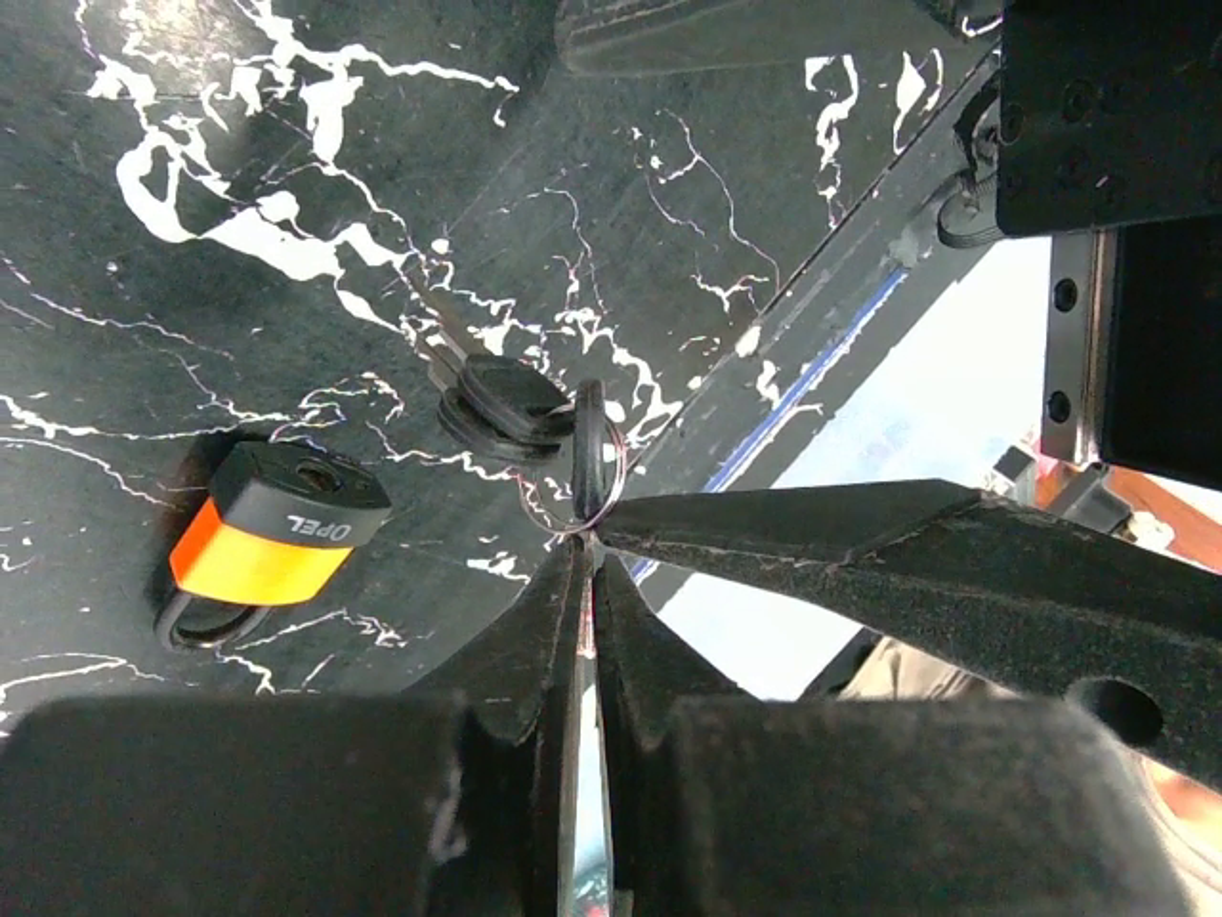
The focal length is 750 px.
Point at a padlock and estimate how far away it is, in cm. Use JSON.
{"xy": [287, 514], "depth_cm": 18.9}
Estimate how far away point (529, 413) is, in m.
0.133
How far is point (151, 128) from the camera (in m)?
0.142
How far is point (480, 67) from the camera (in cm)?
17.4
